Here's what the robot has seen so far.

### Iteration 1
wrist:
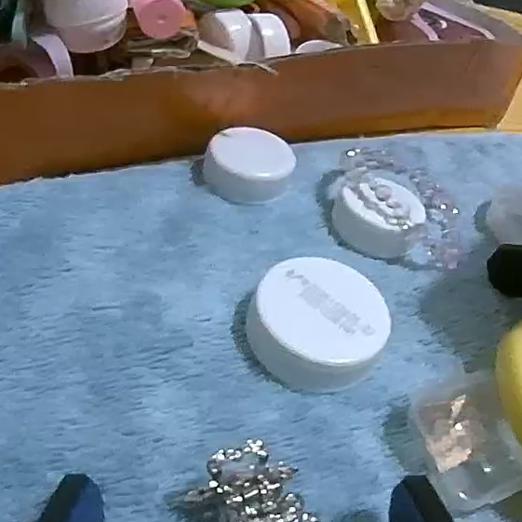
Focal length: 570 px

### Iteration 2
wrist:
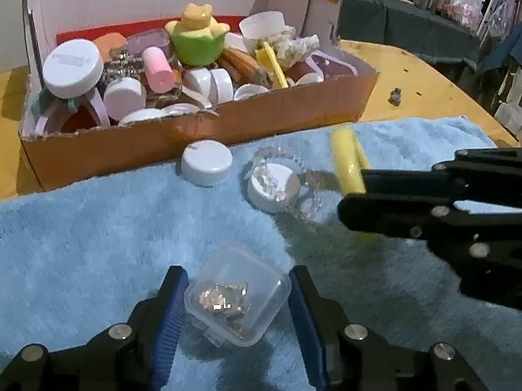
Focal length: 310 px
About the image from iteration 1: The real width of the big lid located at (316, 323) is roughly 37 millimetres.
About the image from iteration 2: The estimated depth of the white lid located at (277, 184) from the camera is 179 millimetres.
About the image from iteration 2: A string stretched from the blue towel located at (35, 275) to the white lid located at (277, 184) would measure 145 millimetres.
